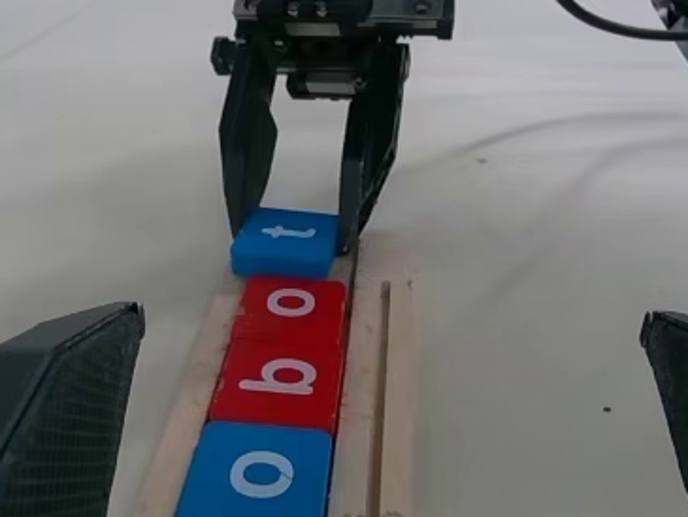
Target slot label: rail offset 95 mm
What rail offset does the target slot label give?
95 mm
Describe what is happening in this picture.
A black robot gripper holds a blue lettered block at the end of a row of red and blue lettered blocks in a wooden holder on a pale surface.
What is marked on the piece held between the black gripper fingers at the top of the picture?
A white letter t
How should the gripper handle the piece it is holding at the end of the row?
Grip it lightly by its sides and keep it lined up with the wooden rails while lowering it.
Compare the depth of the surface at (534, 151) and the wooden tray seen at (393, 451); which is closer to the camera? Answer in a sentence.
Checking the surface at (534, 151) against the wooden tray seen at (393, 451), the one with less depth is the wooden tray seen at (393, 451).
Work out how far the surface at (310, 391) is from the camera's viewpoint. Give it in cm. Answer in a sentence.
The distance from the camera to the surface at (310, 391) is 19.6 centimetres.
